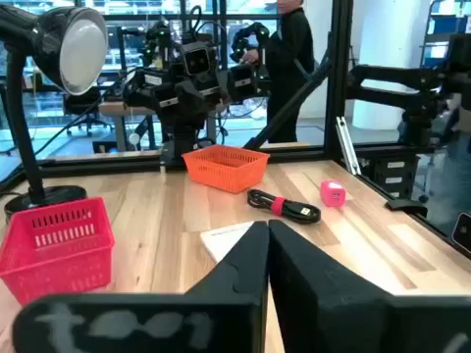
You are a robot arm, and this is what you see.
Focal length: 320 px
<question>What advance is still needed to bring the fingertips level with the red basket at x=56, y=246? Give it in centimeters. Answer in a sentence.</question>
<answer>To be level with the red basket at x=56, y=246, the gripper must still advance 28.5 cm.</answer>
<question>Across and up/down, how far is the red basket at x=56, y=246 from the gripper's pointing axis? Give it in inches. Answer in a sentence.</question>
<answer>The sideways and vertical offset from the gripper's axis to the red basket at x=56, y=246 is 10.6 in to the left and 7.2 in down.</answer>
